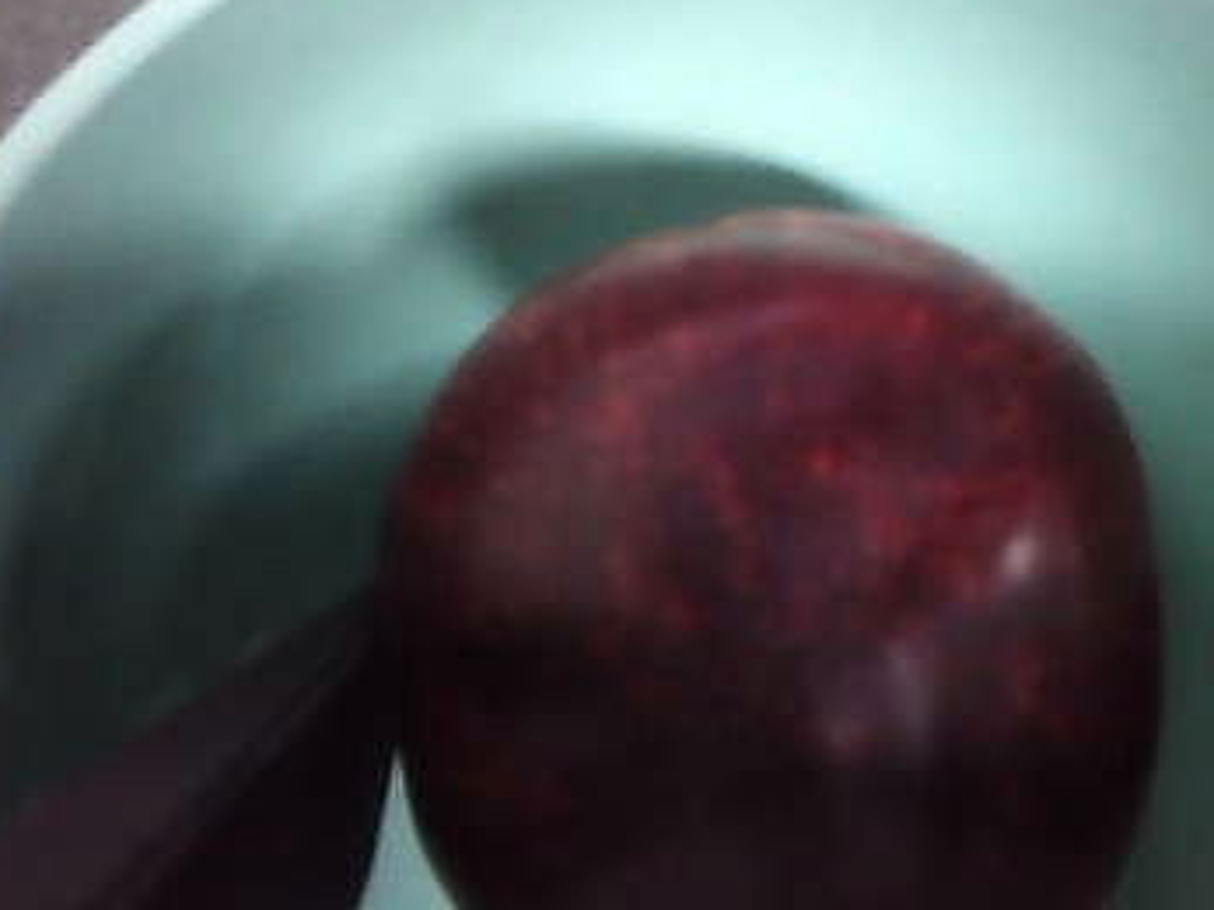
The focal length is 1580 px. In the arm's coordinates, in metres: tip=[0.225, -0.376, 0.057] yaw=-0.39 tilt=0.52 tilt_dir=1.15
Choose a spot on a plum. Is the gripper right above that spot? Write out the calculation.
Plum: at (767, 631)
Where the gripper would land: (833, 622)
Error right in the image ≈ -0.005 m
Error up in the image ≈ 0.001 m
Image right, in the arm's axes = (cos(yaw), sin(yaw)) = (cos(-0.39), sin(-0.39)) = (0.925, -0.380)
Image up, in the arm's axes = (-sin(yaw), cos(yaw)) = (0.380, 0.925)
Move = error right * image right + error up * image up = -0.005 * (0.925, -0.380) + 0.001 * (0.380, 0.925) = (-0.004, 0.003) m
Goal = tip + move = (0.225, -0.376) + (-0.004, 0.003) = (0.221, -0.373) m
Distance to move = sqrt((-0.004)^2 + 0.003^2) = 0.005 m
Lined up (within 0.02 m)? 0.005 < 0.02, so yes
